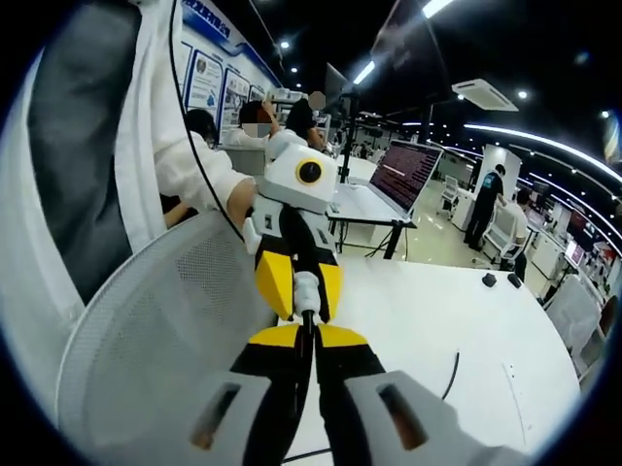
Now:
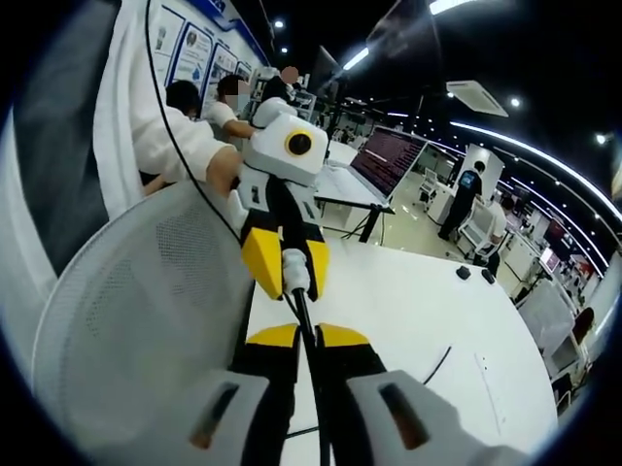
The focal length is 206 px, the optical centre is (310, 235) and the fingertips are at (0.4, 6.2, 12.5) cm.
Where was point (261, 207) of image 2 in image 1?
[274, 233]
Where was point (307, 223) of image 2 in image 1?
[320, 248]
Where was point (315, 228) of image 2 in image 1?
[328, 253]
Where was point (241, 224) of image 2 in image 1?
[255, 249]
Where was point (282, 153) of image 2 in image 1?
[294, 182]
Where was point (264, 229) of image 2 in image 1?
[277, 253]
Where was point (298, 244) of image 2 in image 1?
[311, 267]
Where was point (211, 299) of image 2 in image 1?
[236, 319]
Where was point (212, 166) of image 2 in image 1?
[231, 199]
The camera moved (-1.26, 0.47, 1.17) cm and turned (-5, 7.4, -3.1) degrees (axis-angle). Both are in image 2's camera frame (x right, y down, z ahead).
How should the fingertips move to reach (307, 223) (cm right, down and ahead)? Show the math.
Match in image 1: (320, 248)
Lens distortion: small
Corrected for the turn = (320, 248) rotated by (5, -7.4, 3.1) degrees = (293, 230)
Parallax in x = 293 - 307 = -14 px
Pixels from centre = 293 - 310 = -17 px
Depth = (focal length * move right - pixels from centre * move ahead) / parallax = (206 * (-1.26) - (-17) * 1.17) / (-14) = (-259.56 - (-19.89)) / (-14) = -239.67 / (-14) = 17.1 cm
Right of the camera = (x - centre x) * depth / focal length = (307 - 310) * 17.1 / 206 = -0.2 cm
Down from the camera = (y - centre y) * depth / focal length = (223 - 235) * 17.1 / 206 = -1.0 cm
Offset = (right, down, depth) - fingertips = (-0.2, -1.0, 17.1) - (0.4, 6.2, 12.5) = (-0.6, -7.2, 4.6) cm
Between the fingers? no
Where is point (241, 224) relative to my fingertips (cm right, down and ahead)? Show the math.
Match in image 1: (255, 249)
Lens distortion: too large to triangulate
Depth by eye ~ 14.1 cm
Right of the camera ~ -5.0 cm
Down from the camera ~ -0.8 cm
Offset = (right, down, depth) - fingertips = (-5.0, -0.8, 14.1) - (0.4, 6.2, 12.5) = (-5.4, -7.0, 1.6) cm
Between the fingers? no
